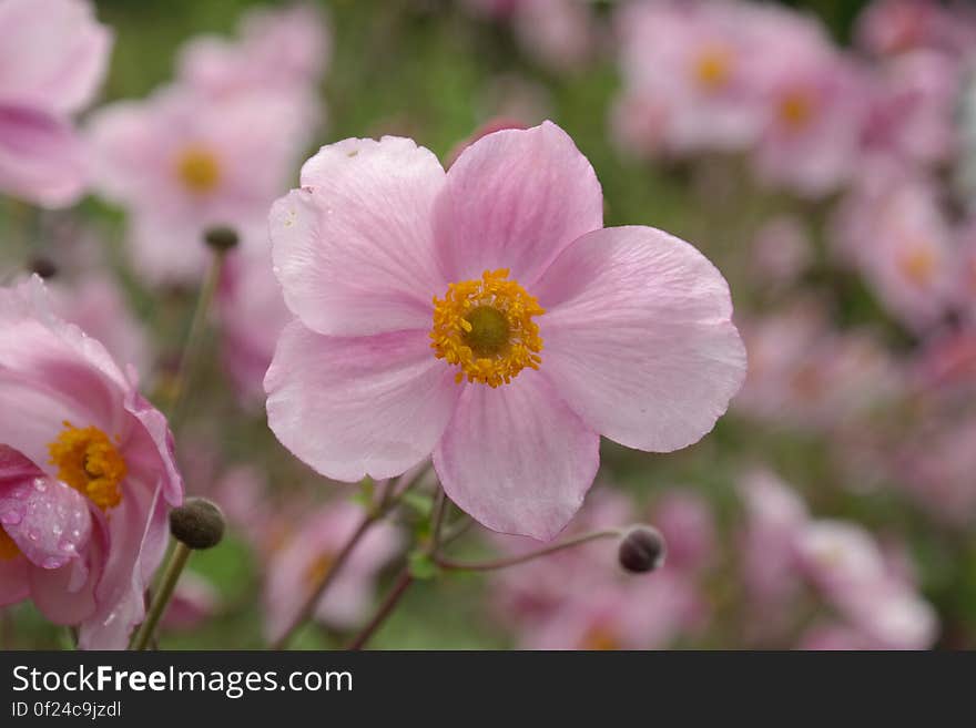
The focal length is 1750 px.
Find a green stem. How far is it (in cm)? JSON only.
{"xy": [195, 341], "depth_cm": 27.6}
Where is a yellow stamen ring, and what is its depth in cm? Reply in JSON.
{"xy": [487, 329], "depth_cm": 23.6}
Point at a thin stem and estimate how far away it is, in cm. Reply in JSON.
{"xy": [528, 555], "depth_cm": 24.2}
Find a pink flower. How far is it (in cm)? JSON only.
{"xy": [485, 321], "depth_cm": 23.6}
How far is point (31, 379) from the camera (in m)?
0.23
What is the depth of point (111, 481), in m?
0.23
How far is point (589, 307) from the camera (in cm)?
23.5
